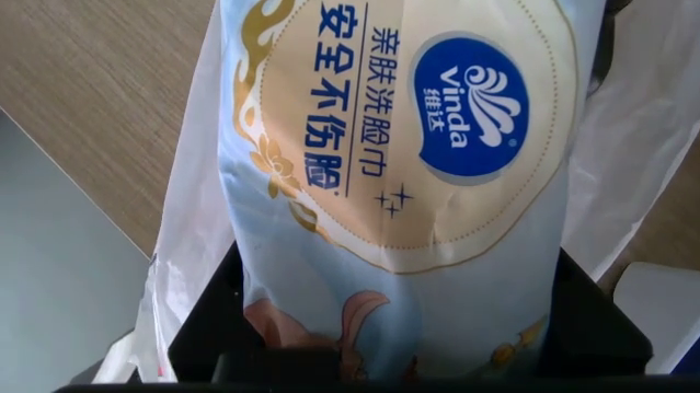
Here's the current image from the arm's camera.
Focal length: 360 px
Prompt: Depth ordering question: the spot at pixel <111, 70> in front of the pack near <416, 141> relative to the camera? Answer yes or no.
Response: no

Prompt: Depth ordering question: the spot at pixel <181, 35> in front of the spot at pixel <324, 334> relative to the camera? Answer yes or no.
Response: no

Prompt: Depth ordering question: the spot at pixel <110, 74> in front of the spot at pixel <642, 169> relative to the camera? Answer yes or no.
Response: no

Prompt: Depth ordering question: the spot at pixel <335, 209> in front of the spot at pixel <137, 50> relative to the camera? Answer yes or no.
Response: yes

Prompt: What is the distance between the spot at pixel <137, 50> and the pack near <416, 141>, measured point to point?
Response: 22.8 centimetres

